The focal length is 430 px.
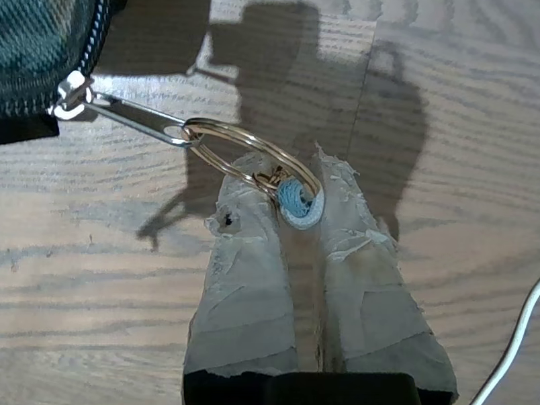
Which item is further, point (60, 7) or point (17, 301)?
point (17, 301)

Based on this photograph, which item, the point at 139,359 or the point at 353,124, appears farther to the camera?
the point at 139,359

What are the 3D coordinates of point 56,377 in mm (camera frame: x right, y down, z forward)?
(-164, 134, 324)

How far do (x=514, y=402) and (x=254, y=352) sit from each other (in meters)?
0.457

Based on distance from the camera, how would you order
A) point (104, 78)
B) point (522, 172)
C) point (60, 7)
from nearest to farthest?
point (60, 7), point (104, 78), point (522, 172)

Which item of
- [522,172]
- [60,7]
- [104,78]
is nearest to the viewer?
[60,7]

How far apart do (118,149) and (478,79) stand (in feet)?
0.790

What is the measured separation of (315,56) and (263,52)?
3.2 cm

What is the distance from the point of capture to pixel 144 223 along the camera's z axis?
0.947 ft

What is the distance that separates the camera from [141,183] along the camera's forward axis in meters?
0.277

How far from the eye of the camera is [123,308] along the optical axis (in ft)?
1.024

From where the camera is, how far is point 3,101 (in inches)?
3.95

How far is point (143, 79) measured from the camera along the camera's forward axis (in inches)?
9.87

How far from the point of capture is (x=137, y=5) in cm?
23.4

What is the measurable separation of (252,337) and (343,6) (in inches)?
9.27

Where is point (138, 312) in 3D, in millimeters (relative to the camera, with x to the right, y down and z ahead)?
(-98, 81, 315)

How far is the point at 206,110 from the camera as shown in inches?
10.44

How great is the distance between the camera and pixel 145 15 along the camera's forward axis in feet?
0.777

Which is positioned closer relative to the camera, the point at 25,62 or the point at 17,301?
the point at 25,62

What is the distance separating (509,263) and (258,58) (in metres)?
0.267

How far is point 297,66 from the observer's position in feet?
0.869

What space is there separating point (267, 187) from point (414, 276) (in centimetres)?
28.2

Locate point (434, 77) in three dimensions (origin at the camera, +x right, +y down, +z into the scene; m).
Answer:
(0.108, -0.082, 0.284)
